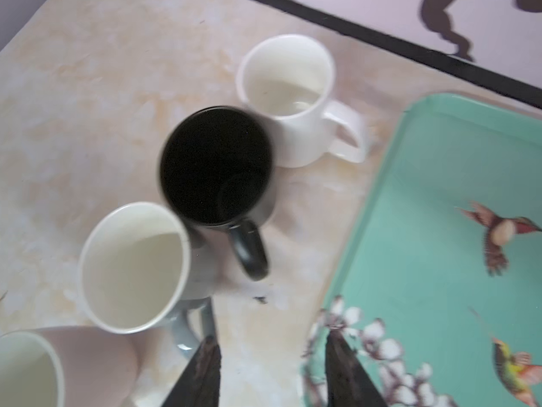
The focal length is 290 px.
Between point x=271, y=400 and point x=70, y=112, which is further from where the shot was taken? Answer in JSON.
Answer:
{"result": "point x=70, y=112"}
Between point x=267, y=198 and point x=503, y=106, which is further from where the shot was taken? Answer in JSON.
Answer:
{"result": "point x=503, y=106"}
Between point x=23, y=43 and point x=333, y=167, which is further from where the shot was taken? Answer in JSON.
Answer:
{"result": "point x=23, y=43"}
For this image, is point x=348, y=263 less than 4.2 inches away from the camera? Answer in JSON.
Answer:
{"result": false}
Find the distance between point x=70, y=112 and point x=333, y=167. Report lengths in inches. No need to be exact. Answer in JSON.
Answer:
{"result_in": 14}
